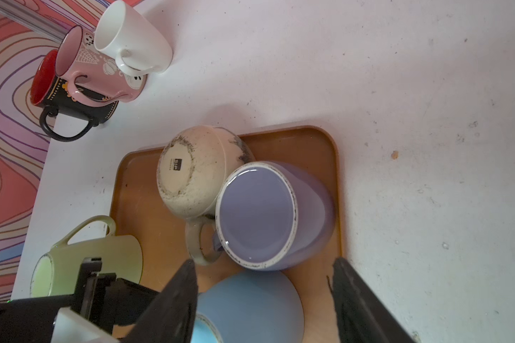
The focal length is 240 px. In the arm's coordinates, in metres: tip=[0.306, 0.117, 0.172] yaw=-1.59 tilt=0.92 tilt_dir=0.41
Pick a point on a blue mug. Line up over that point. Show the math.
Blue mug: at (250, 303)
Spot straight below the gripper: (341, 247)
Gap right in the picture ≈ -0.065 m
Gap up in the picture ≈ -0.039 m
Picture right, in the arm's axes = (cos(yaw), sin(yaw)) = (cos(-1.59), sin(-1.59)) = (-0.019, -1.000)
Picture up, in the arm's axes = (-sin(yaw), cos(yaw)) = (1.000, -0.019)
Move = gap right * picture right + gap up * picture up = -0.065 * (-0.019, -1.000) + (-0.039) * (1.000, -0.019) = (-0.038, 0.066) m
Target = tip + move = (0.306, 0.117) + (-0.038, 0.066) = (0.268, 0.183) m
Distance to move = sqrt((-0.038)^2 + 0.066^2) = 0.076 m
Lined up to begin with (within 0.02 m)? 0.076 >= 0.02, so no
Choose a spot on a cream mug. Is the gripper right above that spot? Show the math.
Cream mug: at (187, 173)
Spot straight below the gripper: (341, 247)
Gap right in the picture ≈ -0.125 m
Gap up in the picture ≈ 0.061 m
Picture right, in the arm's axes = (cos(yaw), sin(yaw)) = (cos(-1.59), sin(-1.59)) = (-0.019, -1.000)
Picture up, in the arm's axes = (-sin(yaw), cos(yaw)) = (1.000, -0.019)
Move = gap right * picture right + gap up * picture up = -0.125 * (-0.019, -1.000) + 0.061 * (1.000, -0.019) = (0.063, 0.124) m
Target = tip + move = (0.306, 0.117) + (0.063, 0.124) = (0.369, 0.241) m
Distance to move = sqrt(0.063^2 + 0.124^2) = 0.139 m
Lined up (within 0.02 m)? 0.139 >= 0.02, so no
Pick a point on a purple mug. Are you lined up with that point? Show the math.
Purple mug: at (258, 214)
Spot straight below the gripper: (341, 247)
Gap right in the picture ≈ -0.046 m
Gap up in the picture ≈ 0.024 m
Picture right, in the arm's axes = (cos(yaw), sin(yaw)) = (cos(-1.59), sin(-1.59)) = (-0.019, -1.000)
Picture up, in the arm's axes = (-sin(yaw), cos(yaw)) = (1.000, -0.019)
Move = gap right * picture right + gap up * picture up = -0.046 * (-0.019, -1.000) + 0.024 * (1.000, -0.019) = (0.025, 0.046) m
Target = tip + move = (0.306, 0.117) + (0.025, 0.046) = (0.331, 0.163) m
Distance to move = sqrt(0.025^2 + 0.046^2) = 0.052 m
Lined up (within 0.02 m)? 0.052 >= 0.02, so no
